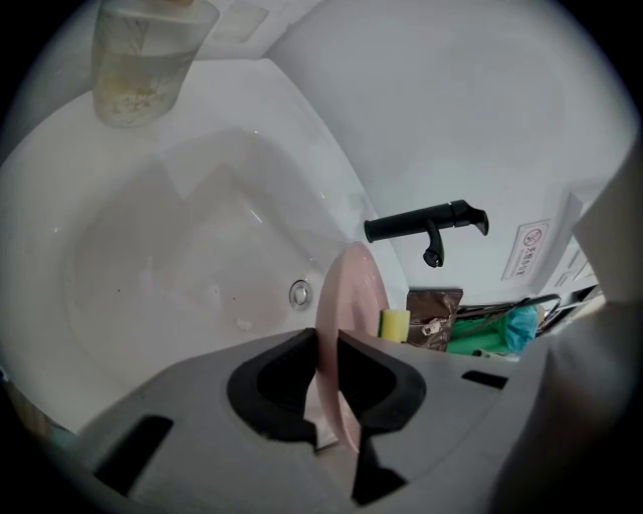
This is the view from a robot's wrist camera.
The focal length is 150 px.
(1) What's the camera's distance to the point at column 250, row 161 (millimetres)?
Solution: 161 millimetres.
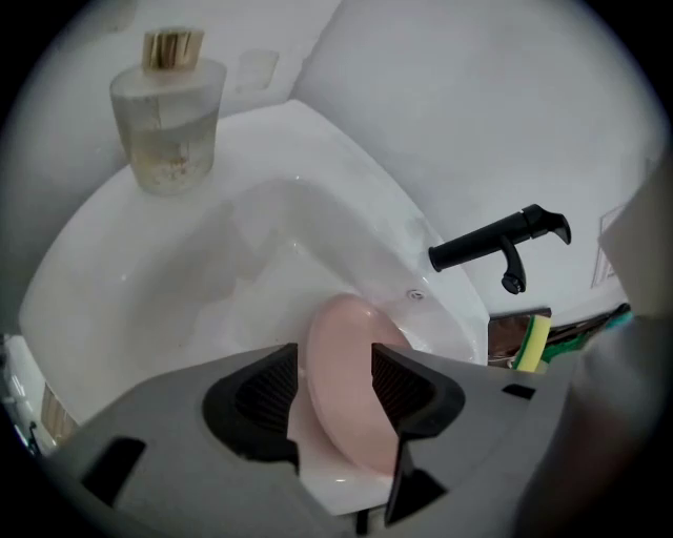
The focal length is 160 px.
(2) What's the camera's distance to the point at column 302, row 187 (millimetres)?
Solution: 165 millimetres.
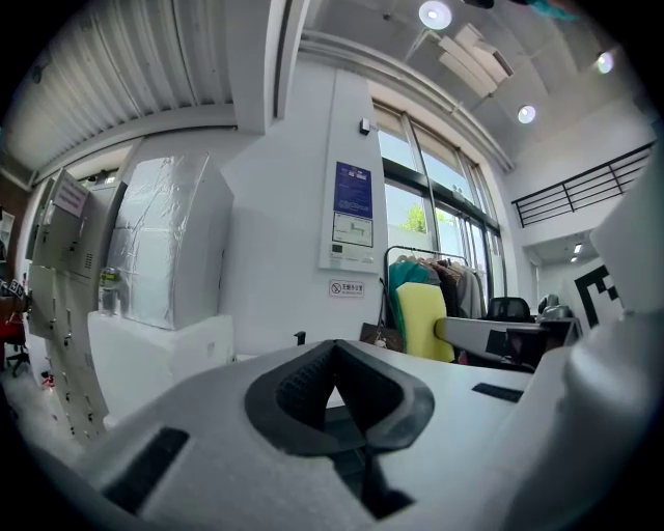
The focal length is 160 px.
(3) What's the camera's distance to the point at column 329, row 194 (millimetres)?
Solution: 1048 millimetres.
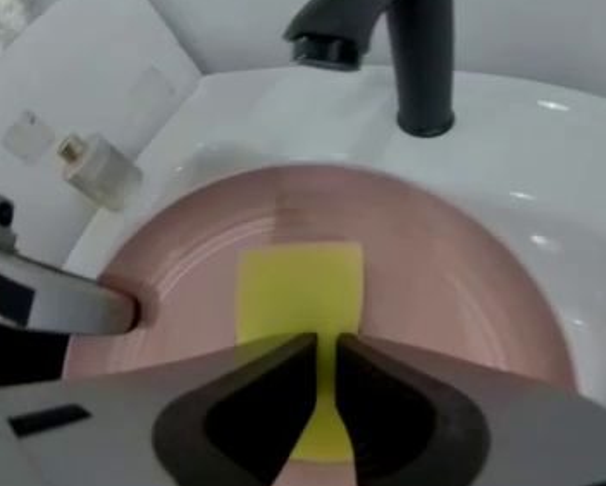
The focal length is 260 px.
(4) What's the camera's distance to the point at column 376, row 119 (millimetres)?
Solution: 197 millimetres.
